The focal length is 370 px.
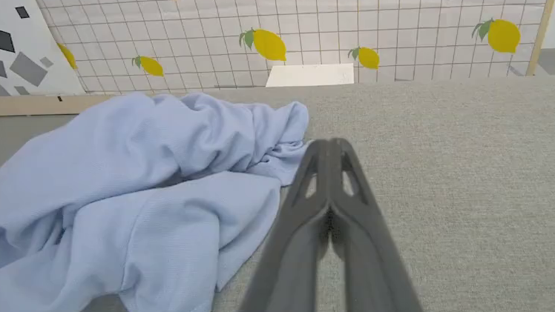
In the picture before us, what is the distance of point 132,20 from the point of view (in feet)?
2.92

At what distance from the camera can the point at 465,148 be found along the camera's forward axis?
0.987 feet

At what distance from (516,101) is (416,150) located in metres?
0.14

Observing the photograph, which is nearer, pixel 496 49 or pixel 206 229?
pixel 206 229

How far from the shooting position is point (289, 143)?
12.36 inches

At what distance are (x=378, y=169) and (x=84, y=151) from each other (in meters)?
0.22

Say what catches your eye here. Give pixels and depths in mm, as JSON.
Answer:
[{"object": "garment", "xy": [130, 212], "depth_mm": 232}]

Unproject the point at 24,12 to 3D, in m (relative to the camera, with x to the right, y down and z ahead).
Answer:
(-0.613, -0.351, 0.910)

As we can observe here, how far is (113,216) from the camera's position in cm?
22.9

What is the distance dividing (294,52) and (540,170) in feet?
2.26

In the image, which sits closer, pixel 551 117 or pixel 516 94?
pixel 551 117

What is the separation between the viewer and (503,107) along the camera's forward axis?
0.34 metres

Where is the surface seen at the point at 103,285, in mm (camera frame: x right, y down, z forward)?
(-93, 70, 212)

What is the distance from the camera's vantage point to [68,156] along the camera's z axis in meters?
0.26

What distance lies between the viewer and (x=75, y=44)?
95.8 centimetres

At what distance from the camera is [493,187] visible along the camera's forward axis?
0.26 meters

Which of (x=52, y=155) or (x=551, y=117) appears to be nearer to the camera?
(x=52, y=155)

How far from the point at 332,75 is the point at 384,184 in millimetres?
606
